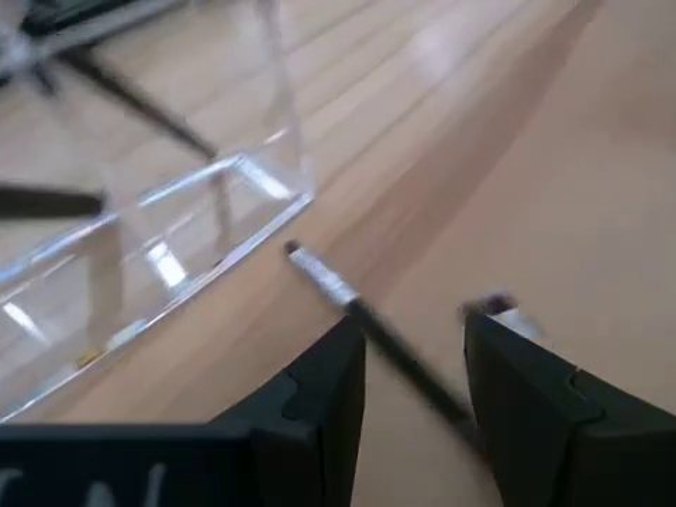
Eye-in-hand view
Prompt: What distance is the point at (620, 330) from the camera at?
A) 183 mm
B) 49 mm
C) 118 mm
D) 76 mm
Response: C

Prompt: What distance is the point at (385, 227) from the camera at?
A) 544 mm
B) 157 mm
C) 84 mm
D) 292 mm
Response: B

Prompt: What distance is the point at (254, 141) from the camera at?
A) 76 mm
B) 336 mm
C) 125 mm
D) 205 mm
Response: D

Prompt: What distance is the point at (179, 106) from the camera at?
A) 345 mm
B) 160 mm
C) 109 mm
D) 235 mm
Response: D

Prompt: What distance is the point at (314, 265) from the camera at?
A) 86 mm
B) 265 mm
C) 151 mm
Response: C

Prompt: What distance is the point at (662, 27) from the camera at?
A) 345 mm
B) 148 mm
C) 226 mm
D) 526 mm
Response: C

